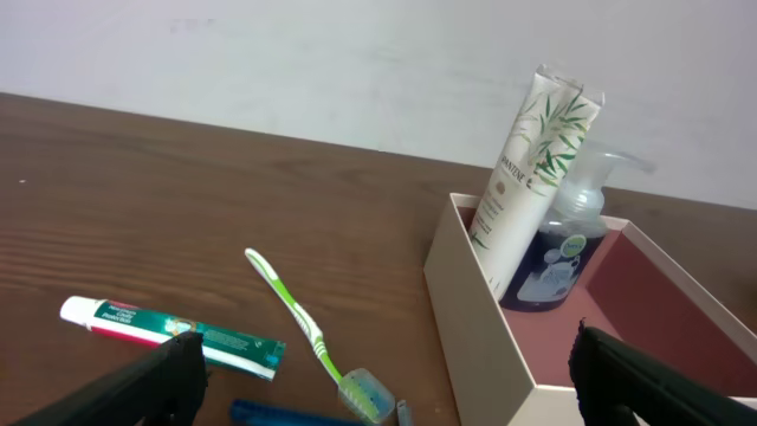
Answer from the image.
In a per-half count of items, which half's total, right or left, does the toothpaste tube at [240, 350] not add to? right
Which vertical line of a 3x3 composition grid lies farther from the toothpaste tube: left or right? right
